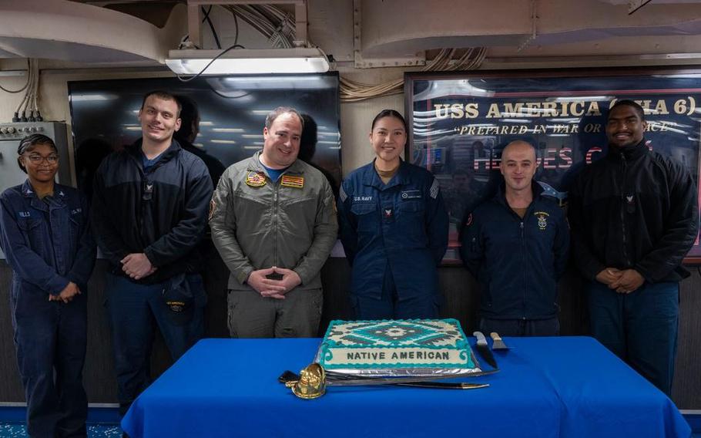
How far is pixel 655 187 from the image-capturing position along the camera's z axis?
2.68 m

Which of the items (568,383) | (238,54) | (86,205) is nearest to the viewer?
(568,383)

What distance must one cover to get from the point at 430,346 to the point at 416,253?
1.13 metres

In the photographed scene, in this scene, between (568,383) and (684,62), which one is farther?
(684,62)

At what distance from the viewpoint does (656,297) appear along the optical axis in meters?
2.66

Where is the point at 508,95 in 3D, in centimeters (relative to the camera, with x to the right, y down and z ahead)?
(99, -78, 299)

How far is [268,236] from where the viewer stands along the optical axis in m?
2.59

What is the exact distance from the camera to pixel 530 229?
8.47 ft

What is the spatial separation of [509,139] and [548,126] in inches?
9.9

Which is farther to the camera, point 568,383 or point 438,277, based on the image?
point 438,277

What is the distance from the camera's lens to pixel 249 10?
3.03 metres

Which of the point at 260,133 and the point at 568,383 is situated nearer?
the point at 568,383

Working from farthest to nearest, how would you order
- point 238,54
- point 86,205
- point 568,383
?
point 86,205 → point 238,54 → point 568,383

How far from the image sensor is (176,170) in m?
2.78

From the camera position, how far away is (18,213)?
105 inches

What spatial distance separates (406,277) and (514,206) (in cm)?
73

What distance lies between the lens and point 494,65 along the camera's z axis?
302 centimetres

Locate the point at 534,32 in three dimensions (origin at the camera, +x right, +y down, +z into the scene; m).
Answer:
(0.96, -0.97, 2.47)

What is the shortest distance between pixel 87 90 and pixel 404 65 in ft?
6.73

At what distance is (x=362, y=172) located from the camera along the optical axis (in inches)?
110

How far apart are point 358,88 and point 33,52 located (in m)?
1.87

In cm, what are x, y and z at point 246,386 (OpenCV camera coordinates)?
(-33, 52, 148)

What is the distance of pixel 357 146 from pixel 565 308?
174 centimetres
